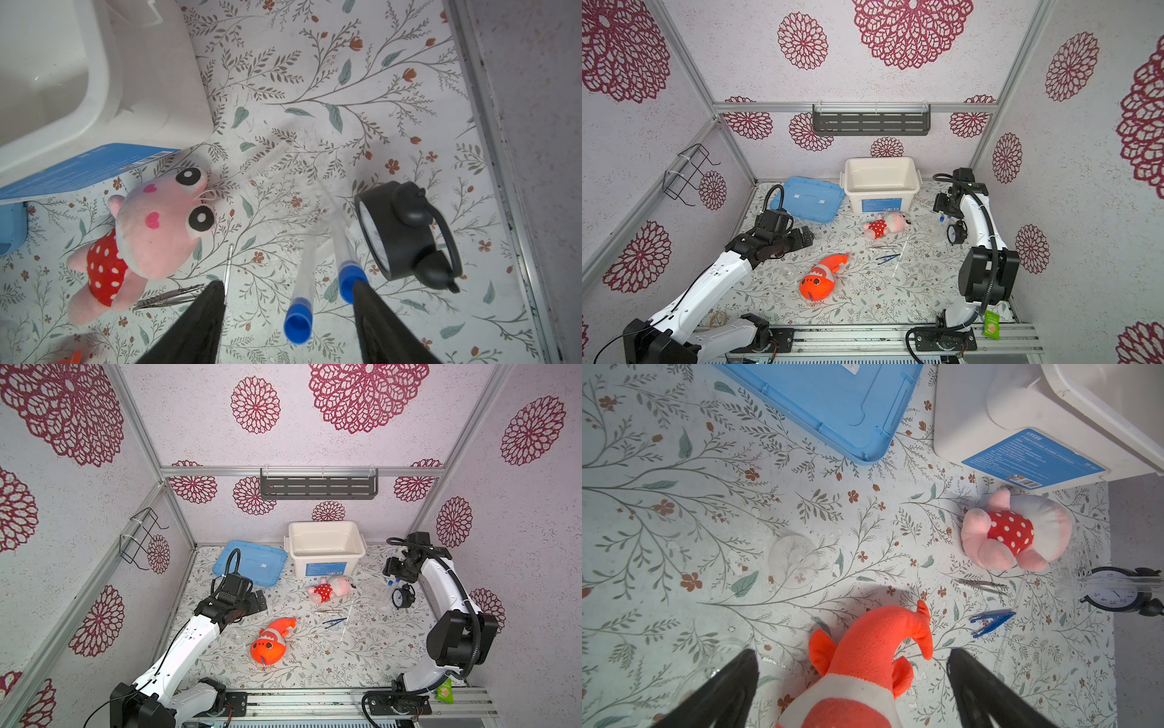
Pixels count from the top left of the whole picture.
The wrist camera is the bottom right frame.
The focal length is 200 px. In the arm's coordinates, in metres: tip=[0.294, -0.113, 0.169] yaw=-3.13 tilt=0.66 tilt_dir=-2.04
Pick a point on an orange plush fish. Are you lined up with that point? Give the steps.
Orange plush fish: at (865, 648)
Going straight down, the gripper lands at: (806, 603)
Error right in the image ~ 0.053 m
Error up in the image ~ -0.037 m
Image right, in the arm's axes = (cos(yaw), sin(yaw)) = (cos(-3.13), sin(-3.13)) = (-1.000, -0.012)
Image up, in the arm's axes = (-sin(yaw), cos(yaw)) = (0.012, -1.000)
Move = error right * image right + error up * image up = 0.053 * (-1.000, -0.012) + (-0.037) * (0.012, -1.000) = (-0.053, 0.036) m
New position = tip + move = (0.294, -0.113) + (-0.053, 0.036) = (0.241, -0.077) m
Length of the move = sqrt((-0.053)**2 + 0.036**2) = 0.064 m
Lined up (within 0.02 m)? 0.064 >= 0.02, so no
